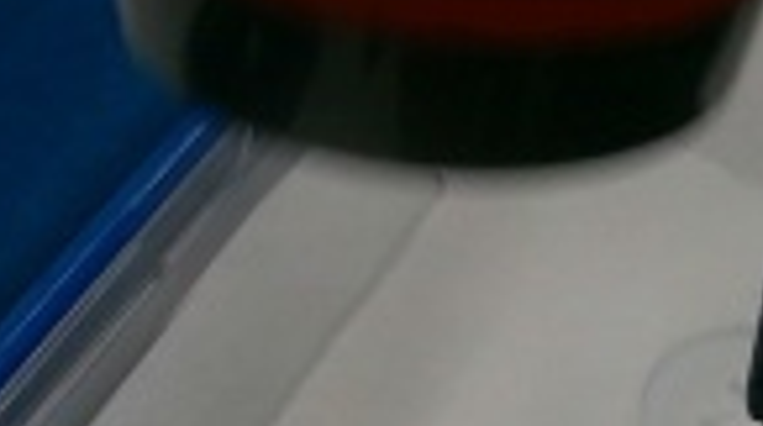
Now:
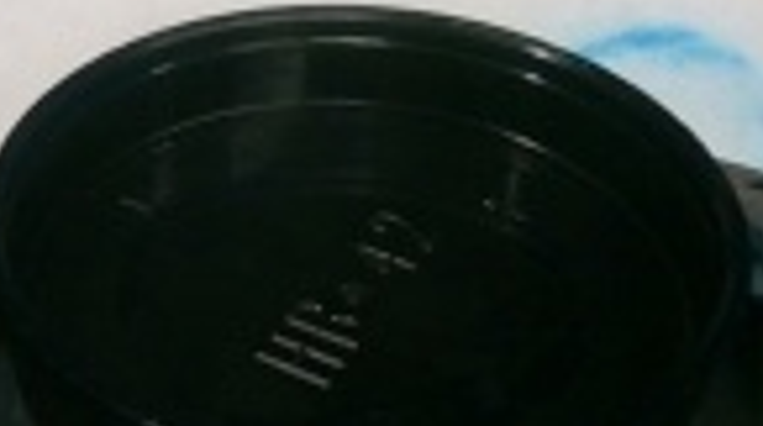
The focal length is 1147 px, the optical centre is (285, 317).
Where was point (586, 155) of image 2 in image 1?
moved
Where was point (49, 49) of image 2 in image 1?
out of view
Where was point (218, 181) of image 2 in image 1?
out of view
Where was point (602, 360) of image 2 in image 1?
out of view
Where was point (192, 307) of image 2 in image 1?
out of view
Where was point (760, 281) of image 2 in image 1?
on the gripper
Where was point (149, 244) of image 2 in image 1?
out of view
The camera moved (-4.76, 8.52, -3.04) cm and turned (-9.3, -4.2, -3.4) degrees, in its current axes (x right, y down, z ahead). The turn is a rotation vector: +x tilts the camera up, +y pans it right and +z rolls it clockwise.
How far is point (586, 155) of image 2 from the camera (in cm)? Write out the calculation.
Same point in image 1: it moved, so can't triangulate
Depth by eye ≈ 9.5 cm
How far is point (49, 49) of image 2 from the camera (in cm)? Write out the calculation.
Same point in image 1: out of view, so can't triangulate
Depth by eye ≈ 19.5 cm
